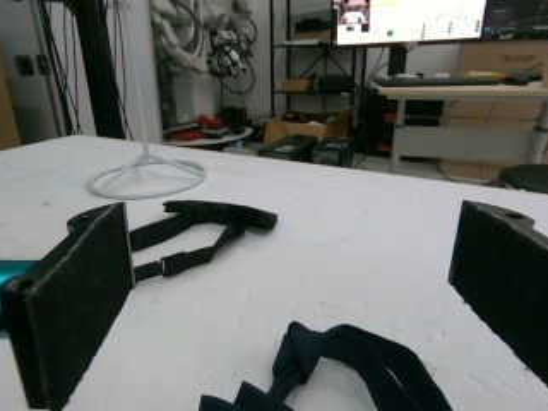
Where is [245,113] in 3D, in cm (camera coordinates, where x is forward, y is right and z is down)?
(349.8, -27.1, -86.3)

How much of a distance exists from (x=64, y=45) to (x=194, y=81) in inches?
63.32

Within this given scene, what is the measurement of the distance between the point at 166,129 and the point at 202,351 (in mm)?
3089

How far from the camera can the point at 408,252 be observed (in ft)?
0.897

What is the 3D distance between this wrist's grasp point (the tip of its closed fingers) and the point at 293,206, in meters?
0.244

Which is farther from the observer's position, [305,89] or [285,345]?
[305,89]

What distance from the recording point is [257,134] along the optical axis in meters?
3.373

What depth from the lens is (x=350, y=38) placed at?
165.5cm

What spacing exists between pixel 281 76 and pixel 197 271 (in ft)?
11.298

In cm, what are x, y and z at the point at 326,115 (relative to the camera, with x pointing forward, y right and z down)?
(292.6, 40.2, -70.0)

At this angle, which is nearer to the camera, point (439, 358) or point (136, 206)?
point (439, 358)

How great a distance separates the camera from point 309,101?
11.161 feet

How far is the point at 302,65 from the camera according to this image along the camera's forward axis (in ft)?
11.039

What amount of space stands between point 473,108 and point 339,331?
2.467 m

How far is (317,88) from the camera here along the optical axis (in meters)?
3.100

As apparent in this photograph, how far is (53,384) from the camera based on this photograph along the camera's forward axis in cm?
6.0

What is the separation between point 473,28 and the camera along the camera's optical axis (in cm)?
155.7

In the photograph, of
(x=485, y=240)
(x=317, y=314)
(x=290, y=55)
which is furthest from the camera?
(x=290, y=55)

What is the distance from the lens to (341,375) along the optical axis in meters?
0.169

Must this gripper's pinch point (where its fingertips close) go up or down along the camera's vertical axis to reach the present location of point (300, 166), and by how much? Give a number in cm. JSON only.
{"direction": "up", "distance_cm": 5.5}

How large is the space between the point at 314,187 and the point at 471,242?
0.312 metres

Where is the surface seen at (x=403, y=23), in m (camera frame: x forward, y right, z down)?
(1.591, 0.542, -0.768)

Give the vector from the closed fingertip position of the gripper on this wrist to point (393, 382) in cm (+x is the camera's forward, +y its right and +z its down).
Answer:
(3.5, 4.4, 6.3)

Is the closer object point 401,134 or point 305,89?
point 401,134

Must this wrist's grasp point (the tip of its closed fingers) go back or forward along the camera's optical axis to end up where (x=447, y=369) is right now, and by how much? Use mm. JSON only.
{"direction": "forward", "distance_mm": 62}

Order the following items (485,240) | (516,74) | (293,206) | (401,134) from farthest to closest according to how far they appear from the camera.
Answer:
(401,134) → (516,74) → (293,206) → (485,240)

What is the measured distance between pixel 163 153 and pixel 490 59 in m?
2.267
